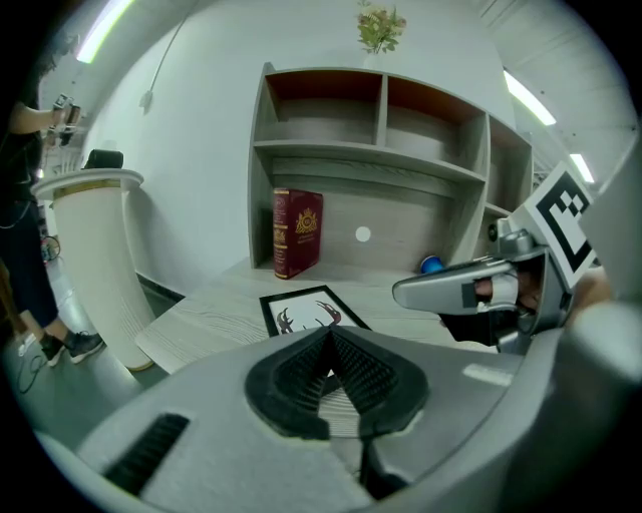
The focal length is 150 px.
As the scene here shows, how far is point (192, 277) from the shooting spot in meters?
0.643

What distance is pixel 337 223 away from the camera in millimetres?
470

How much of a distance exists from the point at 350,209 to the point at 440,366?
1.474 feet

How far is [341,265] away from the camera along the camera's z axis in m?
0.504

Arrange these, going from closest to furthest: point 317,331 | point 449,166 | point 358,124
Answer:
1. point 317,331
2. point 449,166
3. point 358,124

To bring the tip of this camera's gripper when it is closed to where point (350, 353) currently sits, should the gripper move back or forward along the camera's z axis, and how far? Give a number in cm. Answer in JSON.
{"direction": "back", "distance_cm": 2.9}

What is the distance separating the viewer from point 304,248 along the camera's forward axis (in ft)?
1.352

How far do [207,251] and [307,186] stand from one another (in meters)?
0.529

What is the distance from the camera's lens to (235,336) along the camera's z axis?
19.5 centimetres

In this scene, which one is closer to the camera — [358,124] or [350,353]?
[350,353]

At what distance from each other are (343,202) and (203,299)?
44.0 centimetres

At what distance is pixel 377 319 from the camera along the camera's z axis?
10.60 inches

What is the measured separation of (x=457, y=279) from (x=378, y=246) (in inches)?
15.88

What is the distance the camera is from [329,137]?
0.385m

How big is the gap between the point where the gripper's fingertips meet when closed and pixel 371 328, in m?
0.173

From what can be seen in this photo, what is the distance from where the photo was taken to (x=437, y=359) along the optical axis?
5.0 centimetres

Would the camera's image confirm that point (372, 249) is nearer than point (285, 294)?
No

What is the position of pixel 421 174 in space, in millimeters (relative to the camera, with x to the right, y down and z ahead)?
(289, -242, 374)

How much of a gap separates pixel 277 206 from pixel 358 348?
0.318 meters

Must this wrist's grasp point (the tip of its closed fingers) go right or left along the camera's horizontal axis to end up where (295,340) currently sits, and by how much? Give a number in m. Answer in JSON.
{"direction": "left", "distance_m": 0.027}

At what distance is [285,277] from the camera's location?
372 millimetres

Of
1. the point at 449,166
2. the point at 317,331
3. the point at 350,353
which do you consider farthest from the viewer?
the point at 449,166

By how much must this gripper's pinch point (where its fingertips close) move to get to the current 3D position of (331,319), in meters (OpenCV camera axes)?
(0.004, 0.057, 0.140)

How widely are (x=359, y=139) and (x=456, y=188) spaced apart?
13.56 inches

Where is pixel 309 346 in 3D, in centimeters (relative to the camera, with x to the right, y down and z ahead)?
(-0.9, 5.5, 8.3)

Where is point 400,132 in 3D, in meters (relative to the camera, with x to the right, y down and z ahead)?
(0.228, -0.371, 0.352)

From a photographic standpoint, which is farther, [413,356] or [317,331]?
[317,331]
